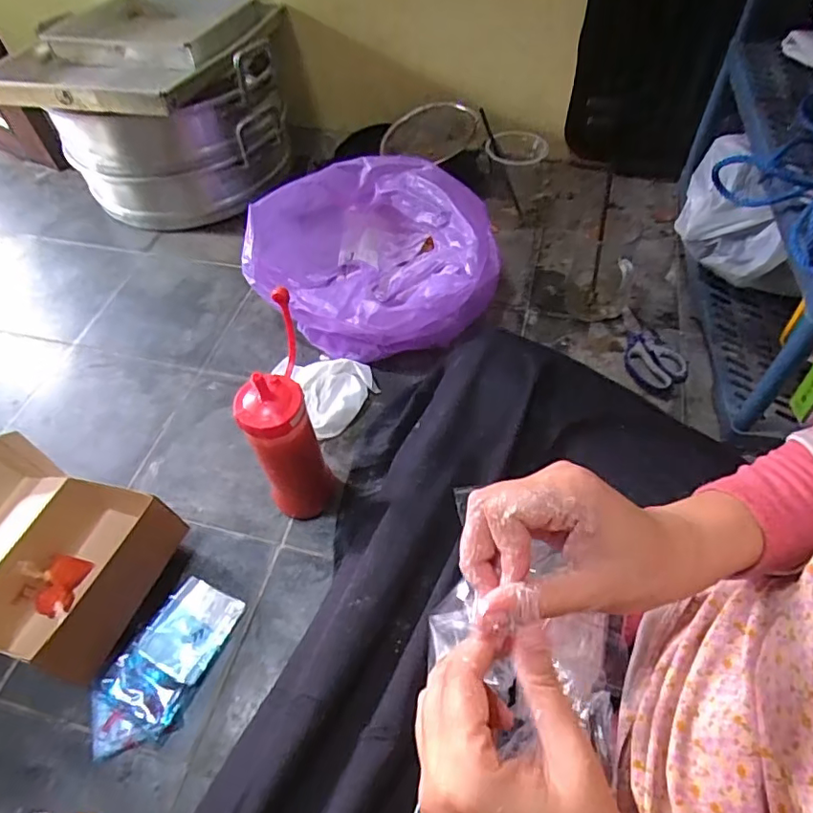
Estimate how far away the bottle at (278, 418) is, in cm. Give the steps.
Edge pixels: (274, 289), (328, 508)
Real size: about 22.0 cm
Size in pixels = sqrt((328 - 274)^2 + (508 - 289)^2) = 226 px
Focal length: about 540 px
Distance = focal length * real size / size in pixels = 540 * 22.0 / 226 = 52.6 cm
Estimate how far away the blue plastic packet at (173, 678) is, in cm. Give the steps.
Edge pixels: (204, 581), (94, 760)
Real size: about 19.2 cm
Size in pixels = sqrt((204 - 94)^2 + (760 - 581)^2) = 210 px
Distance = focal length * real size / size in pixels = 540 * 19.2 / 210 = 49.4 cm
